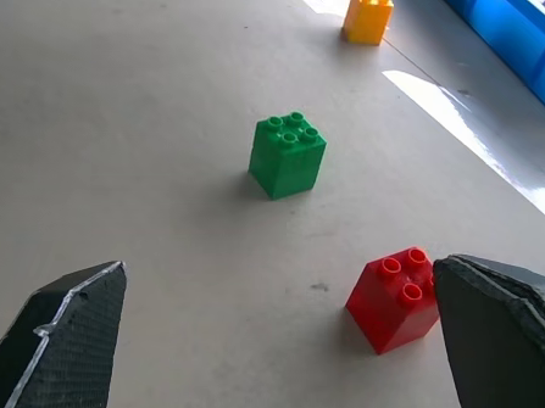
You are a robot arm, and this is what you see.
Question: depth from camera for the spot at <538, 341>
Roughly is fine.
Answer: About 7 cm.

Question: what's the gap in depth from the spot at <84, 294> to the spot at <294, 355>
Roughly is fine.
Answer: About 13 cm.

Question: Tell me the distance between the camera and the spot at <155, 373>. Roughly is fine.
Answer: About 20 cm.

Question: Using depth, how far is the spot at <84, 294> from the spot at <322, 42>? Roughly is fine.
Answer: About 39 cm.

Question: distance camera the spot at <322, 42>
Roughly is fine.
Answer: About 43 cm.

